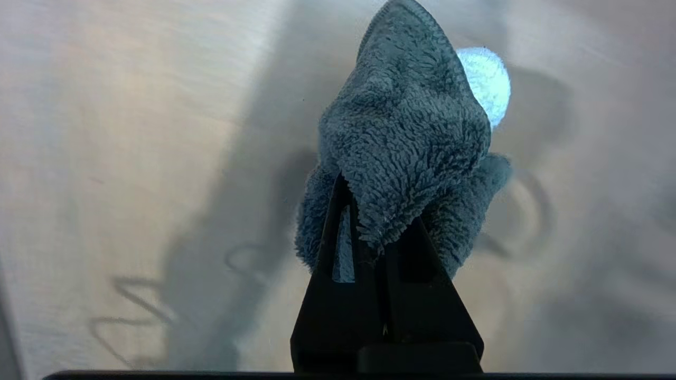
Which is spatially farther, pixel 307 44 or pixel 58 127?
pixel 58 127

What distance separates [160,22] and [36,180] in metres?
0.24

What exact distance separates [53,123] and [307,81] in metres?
0.27

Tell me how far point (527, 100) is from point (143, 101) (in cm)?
32.9

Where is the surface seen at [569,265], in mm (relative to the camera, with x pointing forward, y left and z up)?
(293, -200, -62)

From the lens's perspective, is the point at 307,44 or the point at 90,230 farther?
the point at 90,230

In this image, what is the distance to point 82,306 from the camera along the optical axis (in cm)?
42.8

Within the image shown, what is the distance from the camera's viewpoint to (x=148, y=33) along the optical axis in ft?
0.96

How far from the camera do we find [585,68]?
240 millimetres

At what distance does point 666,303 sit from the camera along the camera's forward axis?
0.28 meters

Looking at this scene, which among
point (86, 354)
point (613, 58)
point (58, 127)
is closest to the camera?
point (613, 58)

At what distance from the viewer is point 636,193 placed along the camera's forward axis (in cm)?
26.2

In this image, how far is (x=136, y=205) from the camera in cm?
36.0

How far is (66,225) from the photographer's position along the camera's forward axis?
38.7 cm

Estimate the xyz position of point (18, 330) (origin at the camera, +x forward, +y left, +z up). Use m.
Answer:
(0.464, 0.435, -0.186)

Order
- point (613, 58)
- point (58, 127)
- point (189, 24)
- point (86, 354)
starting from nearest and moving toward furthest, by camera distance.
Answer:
1. point (613, 58)
2. point (189, 24)
3. point (58, 127)
4. point (86, 354)

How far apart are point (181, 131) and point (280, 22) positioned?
0.14 m

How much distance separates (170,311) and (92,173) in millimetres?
177

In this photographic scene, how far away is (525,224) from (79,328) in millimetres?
541

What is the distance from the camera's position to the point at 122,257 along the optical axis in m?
0.39

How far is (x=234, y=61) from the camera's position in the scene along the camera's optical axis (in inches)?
11.34

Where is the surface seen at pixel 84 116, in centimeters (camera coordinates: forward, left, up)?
(33.4, 24.9, 7.6)

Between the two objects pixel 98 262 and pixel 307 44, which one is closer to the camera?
pixel 307 44
